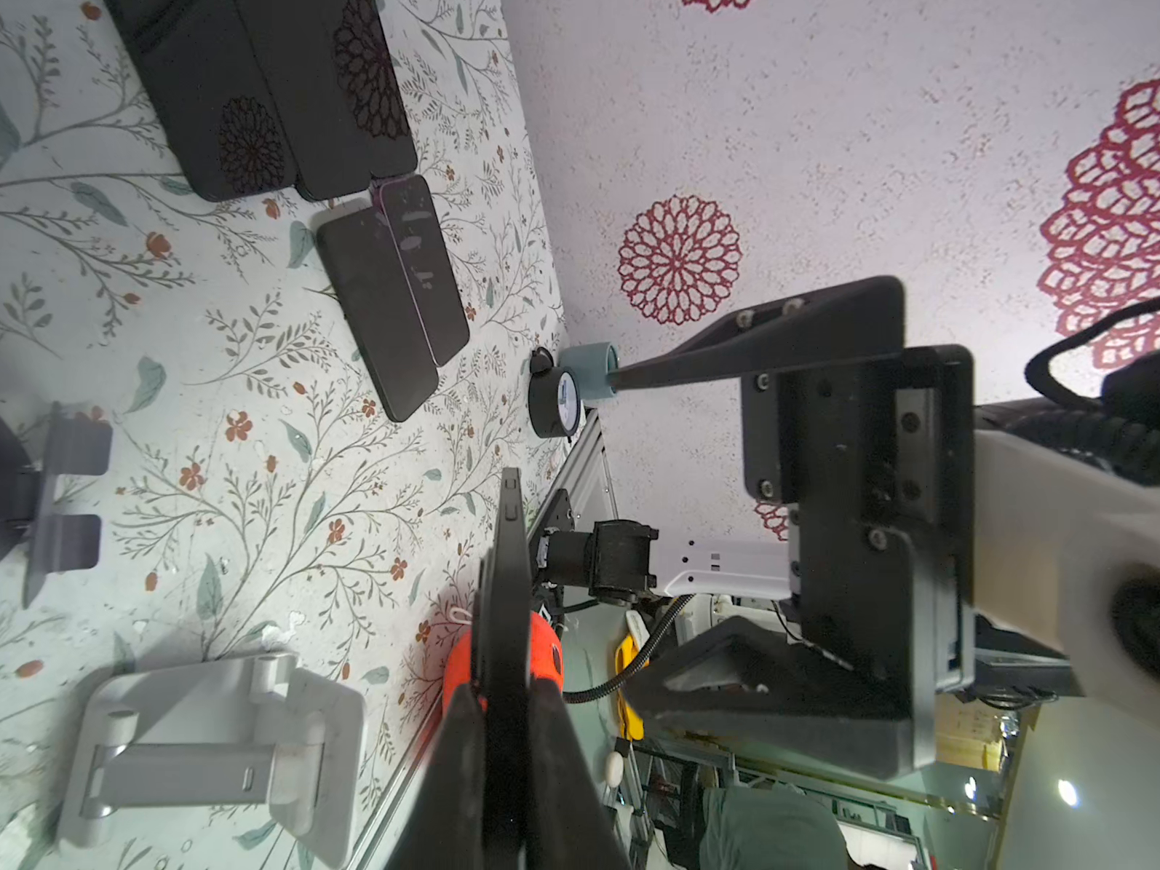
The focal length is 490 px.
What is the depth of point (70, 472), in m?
0.204
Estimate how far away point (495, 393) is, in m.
0.547
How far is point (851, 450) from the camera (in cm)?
16.3
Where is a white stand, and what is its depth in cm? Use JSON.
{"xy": [239, 729], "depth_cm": 26.1}
